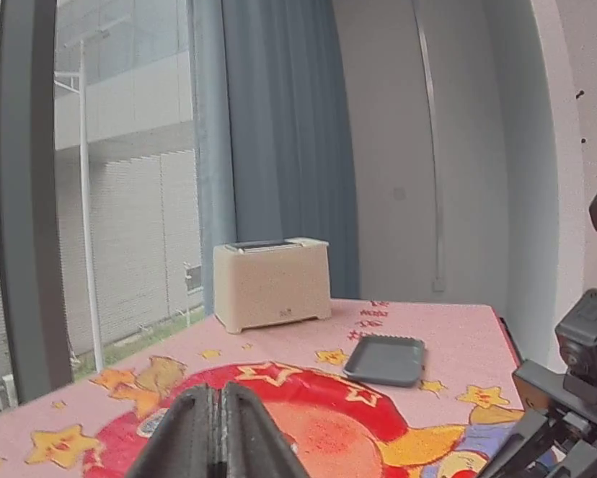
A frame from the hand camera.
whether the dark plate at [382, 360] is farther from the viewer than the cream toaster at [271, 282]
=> No
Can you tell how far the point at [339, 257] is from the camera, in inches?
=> 93.4 in
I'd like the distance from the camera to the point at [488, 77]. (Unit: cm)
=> 239.8 cm
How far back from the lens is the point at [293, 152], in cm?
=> 171.6 cm
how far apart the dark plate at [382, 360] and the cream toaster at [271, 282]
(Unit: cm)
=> 26.0 cm
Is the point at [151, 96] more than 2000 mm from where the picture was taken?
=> No
